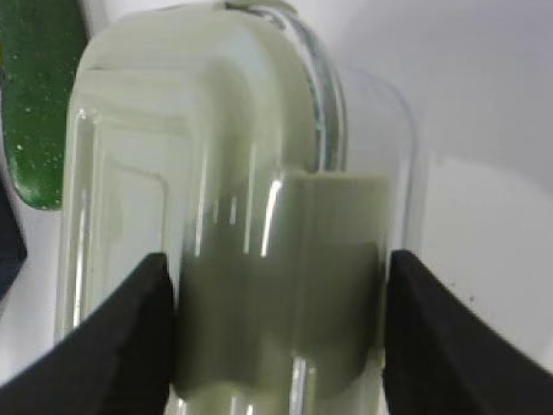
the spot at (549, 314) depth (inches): 5.8
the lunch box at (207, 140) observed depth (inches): 4.0
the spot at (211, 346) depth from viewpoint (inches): 4.1
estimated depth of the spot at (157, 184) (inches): 4.6
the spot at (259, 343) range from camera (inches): 3.9
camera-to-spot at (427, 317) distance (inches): 3.6
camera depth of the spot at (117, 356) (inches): 3.2
